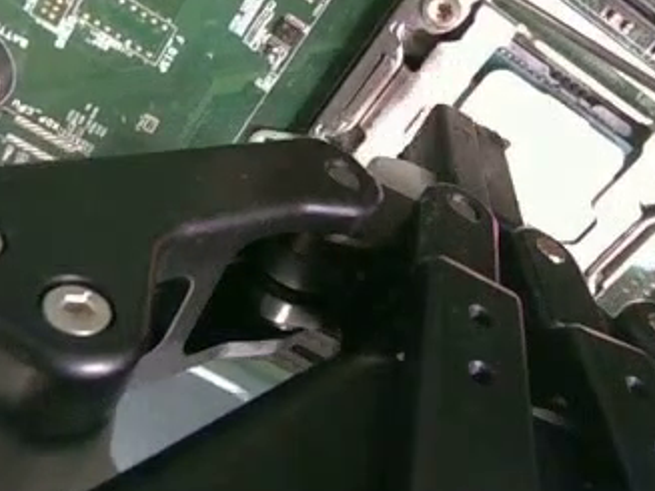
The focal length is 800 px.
[request] Is it the case that the point at [539, 65] is closer to the camera than the point at [137, 183]?
[A] Yes
[B] No
[reply] B
[request] Is it the case that the point at [553, 421] is closer to the camera than the point at [223, 15]?
[A] No
[B] Yes
[reply] B
[request] Is it the case that the point at [35, 285] is closer to the camera than the point at [355, 237]?
[A] No
[B] Yes
[reply] B
[request] The point at [73, 253] is how far from the camera?
[A] 4.0 cm
[B] 2.9 cm
[C] 7.8 cm
[D] 5.6 cm
[reply] C
[request] Please determine how far apart the point at [73, 253] and the point at [355, 237] are.
[A] 4.3 cm
[B] 2.3 cm
[reply] A
[request] distance the point at [137, 183] and the point at [553, 421]
[A] 10.6 cm
[B] 2.8 cm
[C] 5.5 cm
[reply] C
